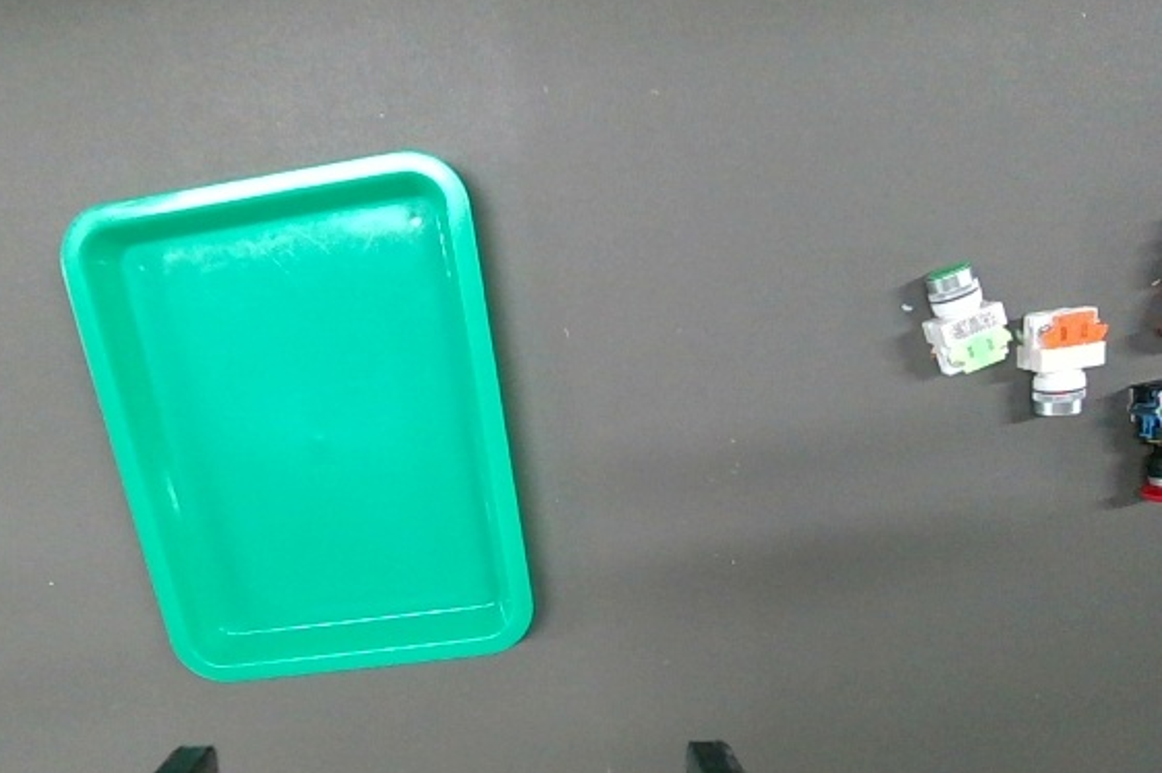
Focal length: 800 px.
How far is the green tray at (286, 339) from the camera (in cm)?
53.6
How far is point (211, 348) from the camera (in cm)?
54.4
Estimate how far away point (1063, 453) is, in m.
0.52
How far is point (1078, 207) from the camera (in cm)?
48.1
